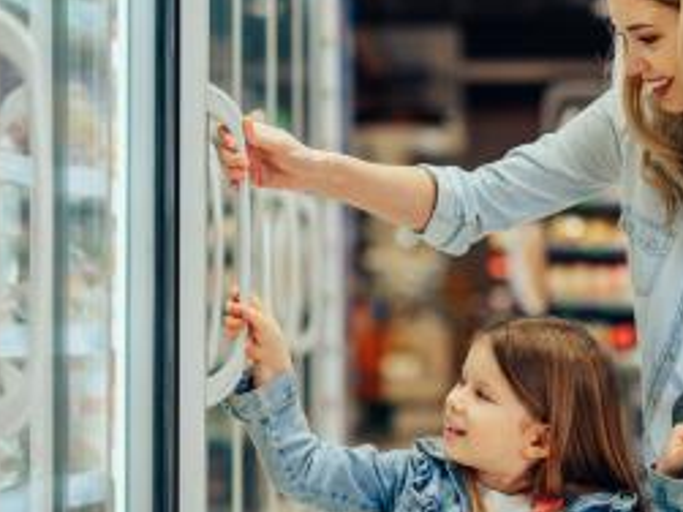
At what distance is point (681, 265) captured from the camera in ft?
8.19

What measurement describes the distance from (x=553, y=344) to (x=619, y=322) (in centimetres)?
806

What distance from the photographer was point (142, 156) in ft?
9.89

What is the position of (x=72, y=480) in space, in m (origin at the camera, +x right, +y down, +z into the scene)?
(-0.33, 0.27, 2.50)

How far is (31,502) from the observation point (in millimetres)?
2258

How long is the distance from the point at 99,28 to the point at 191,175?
271mm

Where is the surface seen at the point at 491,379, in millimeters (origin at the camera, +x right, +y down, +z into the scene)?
(182, 151, 2477)

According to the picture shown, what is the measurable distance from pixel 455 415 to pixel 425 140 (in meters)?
16.5

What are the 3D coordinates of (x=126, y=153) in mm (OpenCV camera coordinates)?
(-312, -148, 2997)

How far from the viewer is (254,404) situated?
2450mm

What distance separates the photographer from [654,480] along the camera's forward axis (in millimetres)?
2342

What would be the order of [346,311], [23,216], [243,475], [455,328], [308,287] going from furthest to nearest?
[455,328] > [346,311] > [308,287] > [243,475] > [23,216]

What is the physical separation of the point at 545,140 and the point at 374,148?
1646 centimetres

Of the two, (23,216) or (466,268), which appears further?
(466,268)

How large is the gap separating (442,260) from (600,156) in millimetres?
16324

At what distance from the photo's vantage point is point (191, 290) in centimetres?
250

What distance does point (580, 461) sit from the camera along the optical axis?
2.49 meters

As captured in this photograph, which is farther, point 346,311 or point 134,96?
point 346,311

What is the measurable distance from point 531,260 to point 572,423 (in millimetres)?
6126

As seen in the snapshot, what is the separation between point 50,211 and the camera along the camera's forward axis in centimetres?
223

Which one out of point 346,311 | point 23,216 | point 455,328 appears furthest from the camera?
point 455,328

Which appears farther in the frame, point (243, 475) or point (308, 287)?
point (308, 287)

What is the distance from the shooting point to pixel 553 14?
14.7 meters
